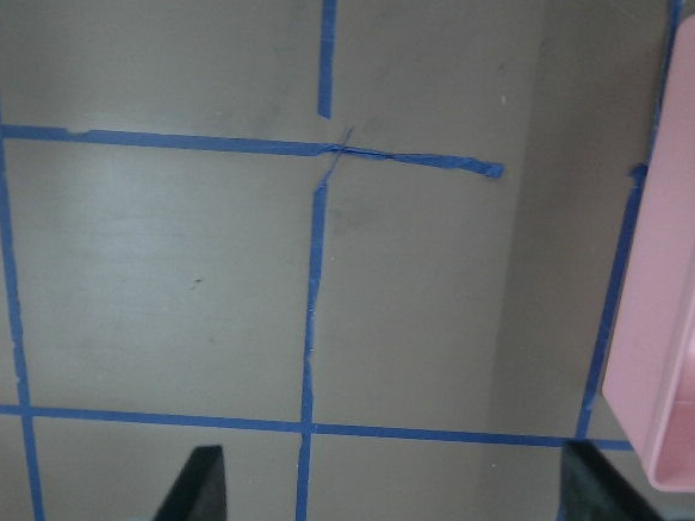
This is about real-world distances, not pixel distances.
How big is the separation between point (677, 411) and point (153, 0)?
0.508 m

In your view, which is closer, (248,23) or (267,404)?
(248,23)

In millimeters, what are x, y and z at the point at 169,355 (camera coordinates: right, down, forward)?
(-147, 79, 459)

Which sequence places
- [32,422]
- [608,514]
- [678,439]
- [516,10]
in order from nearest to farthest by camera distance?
[608,514]
[516,10]
[678,439]
[32,422]

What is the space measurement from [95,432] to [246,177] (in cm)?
26.4

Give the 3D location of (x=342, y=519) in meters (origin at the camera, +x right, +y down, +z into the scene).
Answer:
(-0.004, 0.236, 0.505)

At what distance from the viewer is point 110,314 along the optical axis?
0.449 metres

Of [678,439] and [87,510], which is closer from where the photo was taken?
[678,439]

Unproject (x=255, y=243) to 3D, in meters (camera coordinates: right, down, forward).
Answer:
(-0.071, -0.013, 0.430)

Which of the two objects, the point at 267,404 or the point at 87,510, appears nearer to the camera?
the point at 267,404

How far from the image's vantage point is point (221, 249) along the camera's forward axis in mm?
432

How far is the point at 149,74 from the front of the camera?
15.51 inches

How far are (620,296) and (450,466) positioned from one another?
0.669ft

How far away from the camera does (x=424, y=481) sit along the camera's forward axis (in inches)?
19.36

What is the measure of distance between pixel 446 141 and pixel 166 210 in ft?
0.713

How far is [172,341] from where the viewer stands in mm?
455

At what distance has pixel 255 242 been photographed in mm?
430

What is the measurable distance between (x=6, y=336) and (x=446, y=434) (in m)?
0.377

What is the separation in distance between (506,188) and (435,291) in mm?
96

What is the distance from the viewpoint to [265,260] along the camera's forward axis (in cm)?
43.4

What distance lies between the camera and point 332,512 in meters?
0.503

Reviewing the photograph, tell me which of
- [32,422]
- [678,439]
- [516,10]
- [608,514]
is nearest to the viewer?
[608,514]

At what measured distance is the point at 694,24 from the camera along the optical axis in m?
0.358
